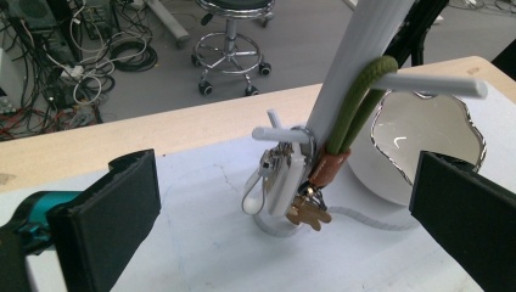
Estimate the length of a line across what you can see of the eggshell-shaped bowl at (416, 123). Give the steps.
Real size ≈ 13.9 cm
Edge pixels: (353, 171), (467, 114)
Size in pixels = √((467 - 353)² + (171 - 114)²) = 127 px
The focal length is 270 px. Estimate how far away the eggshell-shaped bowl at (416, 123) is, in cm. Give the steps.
Depth = focal length × real size / size in pixels = 270 × 13.9 / 127 = 29.6 cm
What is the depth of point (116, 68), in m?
1.261
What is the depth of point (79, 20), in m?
1.207
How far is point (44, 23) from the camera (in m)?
1.084
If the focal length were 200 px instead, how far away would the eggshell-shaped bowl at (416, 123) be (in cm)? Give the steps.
Depth = focal length × real size / size in pixels = 200 × 13.9 / 127 = 21.9 cm
